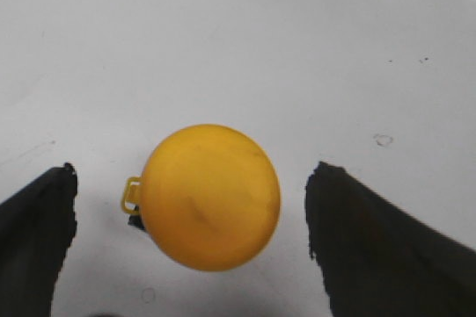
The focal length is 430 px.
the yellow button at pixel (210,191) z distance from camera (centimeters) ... 11.5
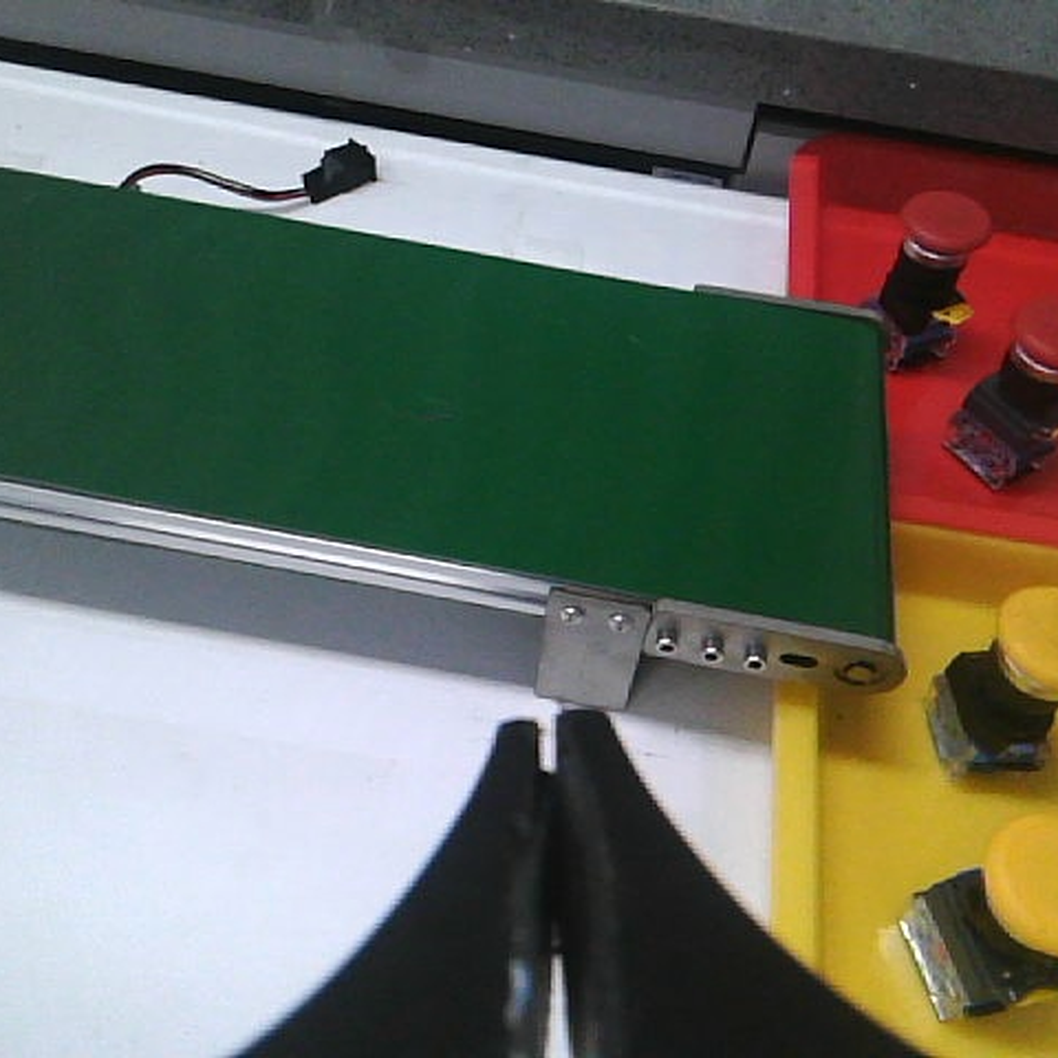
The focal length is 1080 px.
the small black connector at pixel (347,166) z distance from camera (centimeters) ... 55.9
